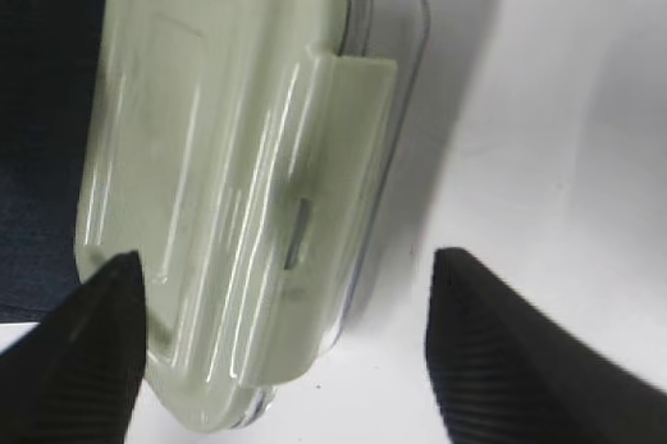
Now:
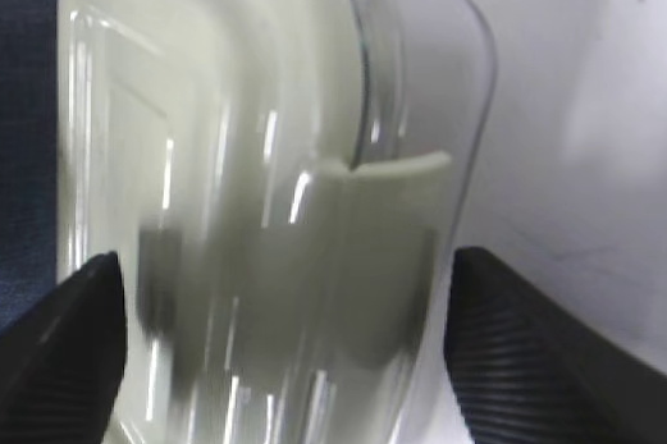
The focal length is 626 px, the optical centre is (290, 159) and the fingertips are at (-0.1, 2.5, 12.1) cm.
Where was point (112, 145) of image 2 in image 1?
[148, 65]
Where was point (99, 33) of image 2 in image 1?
out of view
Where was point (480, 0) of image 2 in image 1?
out of view
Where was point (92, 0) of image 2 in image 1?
out of view
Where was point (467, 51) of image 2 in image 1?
[410, 12]
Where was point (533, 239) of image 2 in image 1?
[449, 141]
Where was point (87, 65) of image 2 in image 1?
[133, 6]
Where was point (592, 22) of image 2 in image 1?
out of view
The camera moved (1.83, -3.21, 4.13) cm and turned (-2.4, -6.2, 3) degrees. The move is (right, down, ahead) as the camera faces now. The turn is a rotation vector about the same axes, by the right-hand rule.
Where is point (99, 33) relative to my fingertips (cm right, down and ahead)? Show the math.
Match in image 1: out of view, so can't triangulate
Depth ≈ 12.5 cm
Right of the camera = (x - centre x) × depth / focal length = (99 - 290) × 12.5 / 626 = -3.8 cm
Down from the camera = (y - centre y) × depth / focal length = (33 - 159) × 12.5 / 626 = -2.5 cm
From the fingertips = (right, down, depth) - fingertips = (-3.8, -2.5, 12.5) - (-0.1, 2.5, 12.1) = (-3.7, -5.0, 0.4) cm
Is that point where the fingertips would close? no
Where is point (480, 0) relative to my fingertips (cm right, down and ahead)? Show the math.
Match in image 1: out of view, so can't triangulate
Depth ≈ 12.4 cm
Right of the camera = (x - centre x) × depth / focal length = (480 - 290) × 12.4 / 626 = 3.8 cm
Down from the camera = (y - centre y) × depth / focal length = (0 - 159) × 12.4 / 626 = -3.1 cm
From the fingertips = (right, down, depth) - fingertips = (3.8, -3.1, 12.4) - (-0.1, 2.5, 12.1) = (3.9, -5.6, 0.3) cm
Is that point where the fingertips would close? no
